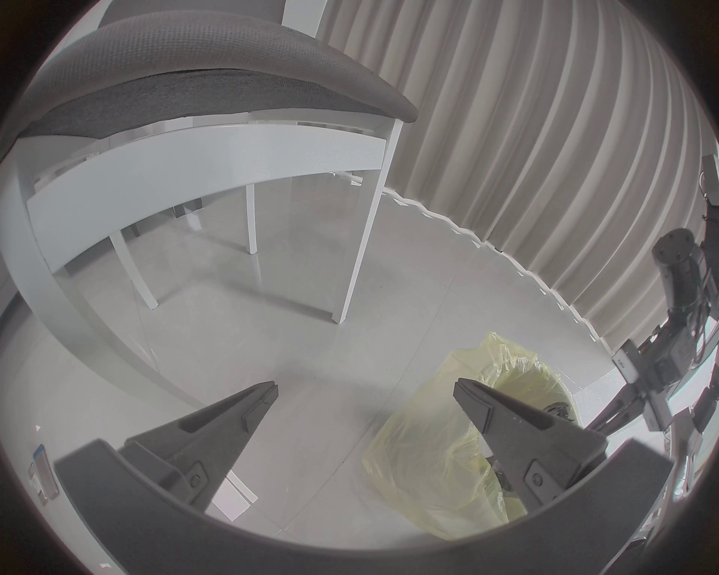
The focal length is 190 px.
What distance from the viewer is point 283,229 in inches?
28.18

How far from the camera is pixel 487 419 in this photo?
60 millimetres

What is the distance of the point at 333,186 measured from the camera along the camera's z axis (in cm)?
122.7

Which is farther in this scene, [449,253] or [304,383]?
[449,253]

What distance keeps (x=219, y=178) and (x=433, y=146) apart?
1401 mm

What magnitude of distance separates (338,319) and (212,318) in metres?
0.312

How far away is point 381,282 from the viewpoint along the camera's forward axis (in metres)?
0.628

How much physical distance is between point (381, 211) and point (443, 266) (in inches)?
19.65

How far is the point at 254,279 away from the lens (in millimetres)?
510

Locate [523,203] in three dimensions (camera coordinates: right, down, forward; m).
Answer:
(0.992, -0.521, 0.894)

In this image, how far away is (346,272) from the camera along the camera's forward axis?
37.9 cm

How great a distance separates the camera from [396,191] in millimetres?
1358

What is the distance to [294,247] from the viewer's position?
0.652 meters

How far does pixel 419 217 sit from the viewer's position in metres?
1.176

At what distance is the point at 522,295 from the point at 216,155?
1.200 m

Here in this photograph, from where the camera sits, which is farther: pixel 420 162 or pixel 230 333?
pixel 420 162

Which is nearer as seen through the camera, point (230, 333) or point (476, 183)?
point (230, 333)

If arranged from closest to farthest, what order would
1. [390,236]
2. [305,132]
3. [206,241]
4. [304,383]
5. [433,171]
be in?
1. [305,132]
2. [304,383]
3. [206,241]
4. [390,236]
5. [433,171]

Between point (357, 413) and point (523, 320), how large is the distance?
31.78 inches

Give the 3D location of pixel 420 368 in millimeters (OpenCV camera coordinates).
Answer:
(147, 193, 442)

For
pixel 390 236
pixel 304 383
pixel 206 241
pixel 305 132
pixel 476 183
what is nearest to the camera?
pixel 305 132

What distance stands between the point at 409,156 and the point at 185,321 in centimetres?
148.6

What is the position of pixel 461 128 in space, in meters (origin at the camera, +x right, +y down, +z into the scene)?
(0.603, -0.951, 0.861)
